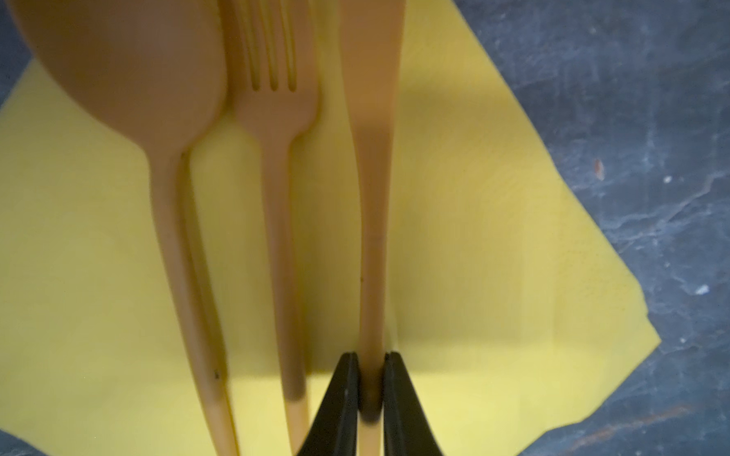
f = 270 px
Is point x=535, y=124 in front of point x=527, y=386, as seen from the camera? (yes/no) Yes.
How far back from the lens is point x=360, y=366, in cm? 9.6
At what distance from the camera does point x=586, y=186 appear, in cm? 8.6
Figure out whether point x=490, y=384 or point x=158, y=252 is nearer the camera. point x=158, y=252
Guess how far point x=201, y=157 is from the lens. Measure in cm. 7.7
